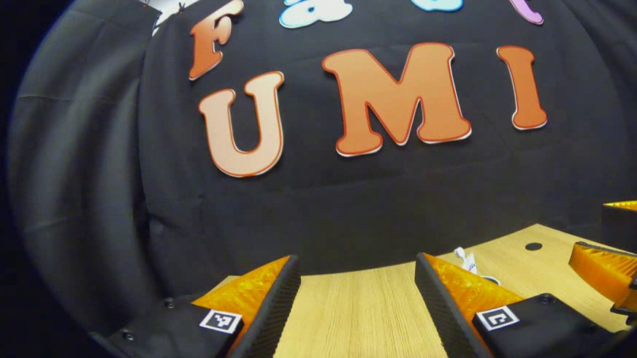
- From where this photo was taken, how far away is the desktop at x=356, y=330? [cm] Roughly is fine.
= 47
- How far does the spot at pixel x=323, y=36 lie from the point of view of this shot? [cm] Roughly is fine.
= 56
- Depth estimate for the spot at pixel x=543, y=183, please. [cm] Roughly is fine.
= 46
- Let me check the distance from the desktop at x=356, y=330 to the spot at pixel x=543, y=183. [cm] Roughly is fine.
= 73
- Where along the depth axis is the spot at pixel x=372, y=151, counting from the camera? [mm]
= 559
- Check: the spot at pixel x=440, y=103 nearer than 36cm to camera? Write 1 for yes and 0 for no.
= 0
